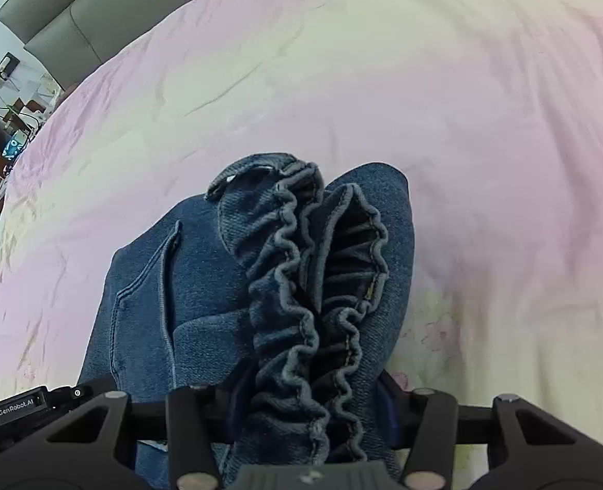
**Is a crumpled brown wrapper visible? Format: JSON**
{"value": false}

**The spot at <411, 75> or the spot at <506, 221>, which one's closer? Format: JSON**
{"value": "spot at <506, 221>"}

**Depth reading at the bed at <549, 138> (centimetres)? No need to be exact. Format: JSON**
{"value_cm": 27}

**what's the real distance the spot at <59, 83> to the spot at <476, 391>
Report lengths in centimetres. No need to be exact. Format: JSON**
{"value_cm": 160}

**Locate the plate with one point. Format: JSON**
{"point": null}

